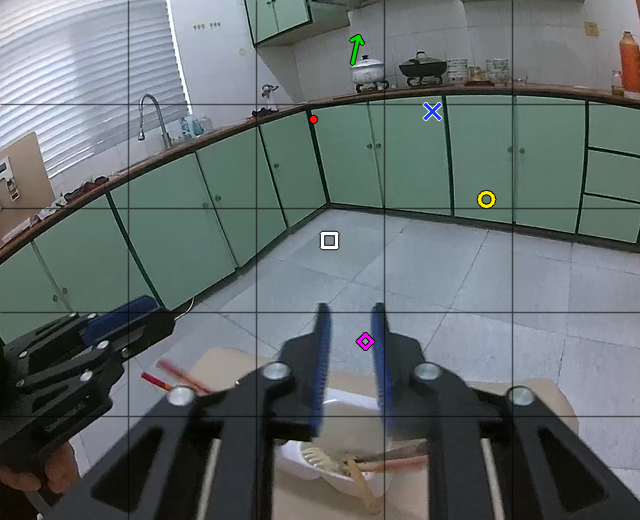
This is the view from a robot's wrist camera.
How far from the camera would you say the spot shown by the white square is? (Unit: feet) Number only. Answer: 6.1
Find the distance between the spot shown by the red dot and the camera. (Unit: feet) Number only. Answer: 6.3
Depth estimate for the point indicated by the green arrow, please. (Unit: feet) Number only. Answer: 6.1
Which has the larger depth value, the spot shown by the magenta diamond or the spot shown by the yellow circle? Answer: spot shown by the yellow circle
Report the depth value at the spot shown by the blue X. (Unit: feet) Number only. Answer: 4.5
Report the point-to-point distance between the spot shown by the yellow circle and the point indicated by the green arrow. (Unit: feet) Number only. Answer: 5.0
